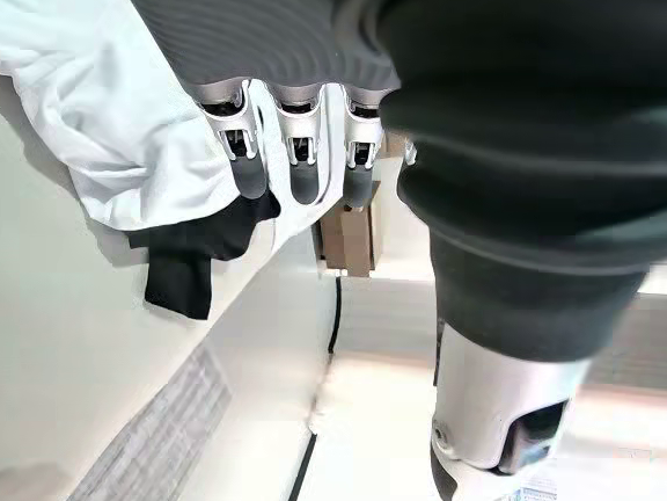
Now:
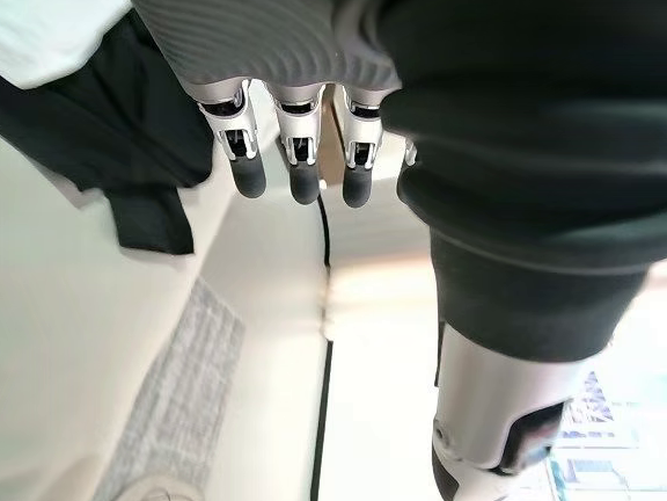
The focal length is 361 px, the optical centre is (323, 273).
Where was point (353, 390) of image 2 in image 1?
[326, 497]
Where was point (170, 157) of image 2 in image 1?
[213, 233]
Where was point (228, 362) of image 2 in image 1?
[203, 432]
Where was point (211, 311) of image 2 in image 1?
[203, 372]
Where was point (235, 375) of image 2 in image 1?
[207, 447]
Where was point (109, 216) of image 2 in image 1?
[145, 273]
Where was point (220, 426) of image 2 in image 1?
out of view
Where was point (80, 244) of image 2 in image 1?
[112, 291]
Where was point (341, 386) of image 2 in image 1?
[313, 489]
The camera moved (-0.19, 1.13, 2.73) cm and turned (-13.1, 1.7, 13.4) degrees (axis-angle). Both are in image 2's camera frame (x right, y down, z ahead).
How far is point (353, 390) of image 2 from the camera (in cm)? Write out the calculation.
Match in image 1: (326, 497)
Lens distortion: small
Corrected for the turn = (326, 497) rotated by (13.1, -1.7, -13.4) degrees = (353, 391)
Shift in y = 391 - 390 = 1 px, too small to triangulate
Depth by eye ≈ 221.0 cm
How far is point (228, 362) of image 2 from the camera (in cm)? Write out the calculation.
Match in image 1: (203, 432)
Lens distortion: small
Corrected for the turn = (203, 432) rotated by (13.1, -1.7, -13.4) degrees = (229, 365)
Shift in y = 365 - 362 = 3 px, too small to triangulate
Depth by eye ≈ 129.5 cm
